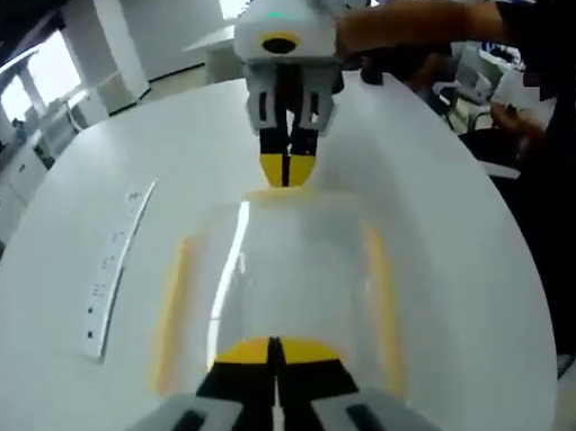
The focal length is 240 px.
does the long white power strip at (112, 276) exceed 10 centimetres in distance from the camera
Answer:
Yes
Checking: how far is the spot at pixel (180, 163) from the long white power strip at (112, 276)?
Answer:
Approximately 21.9 centimetres.
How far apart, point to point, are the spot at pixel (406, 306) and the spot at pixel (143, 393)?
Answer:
About 27.6 centimetres.
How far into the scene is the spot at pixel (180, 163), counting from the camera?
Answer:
Depth: 37.2 centimetres.
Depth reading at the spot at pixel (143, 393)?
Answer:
Estimated at 15.2 centimetres.
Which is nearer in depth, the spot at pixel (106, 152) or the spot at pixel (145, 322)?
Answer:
Going with the spot at pixel (145, 322).
